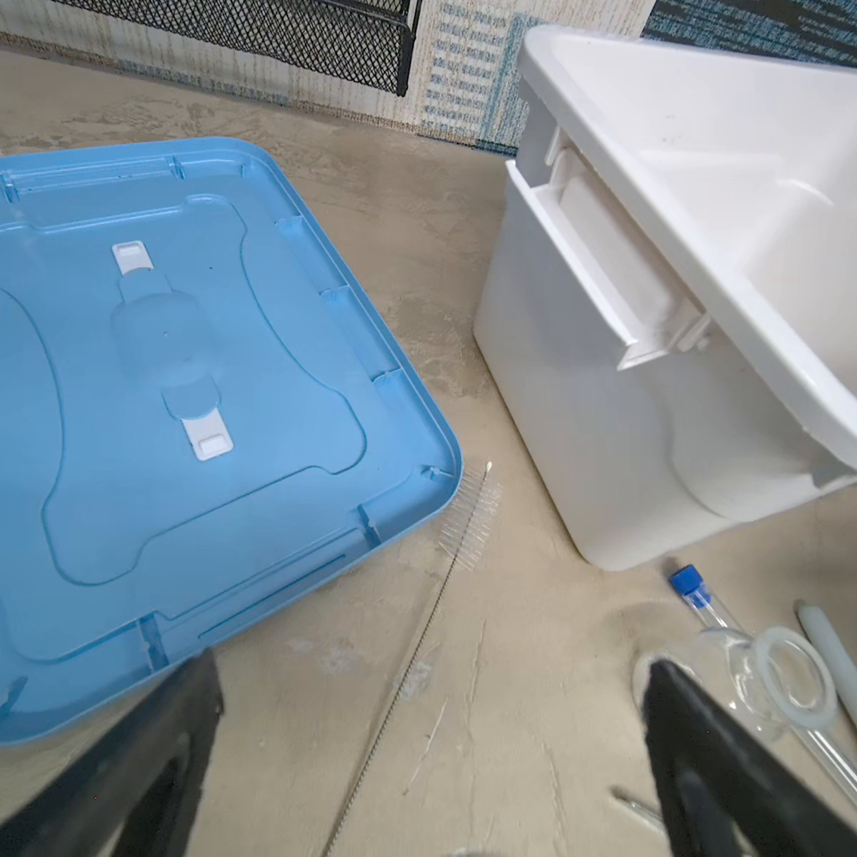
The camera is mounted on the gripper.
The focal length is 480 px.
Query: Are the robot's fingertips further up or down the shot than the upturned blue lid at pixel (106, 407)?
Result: Down.
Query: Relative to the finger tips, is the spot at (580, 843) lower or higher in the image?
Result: Lower.
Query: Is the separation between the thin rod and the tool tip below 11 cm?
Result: No.
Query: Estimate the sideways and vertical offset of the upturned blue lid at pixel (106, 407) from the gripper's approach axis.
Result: Left by 17.0 cm and down by 2.5 cm.
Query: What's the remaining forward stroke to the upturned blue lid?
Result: 17.2 cm.
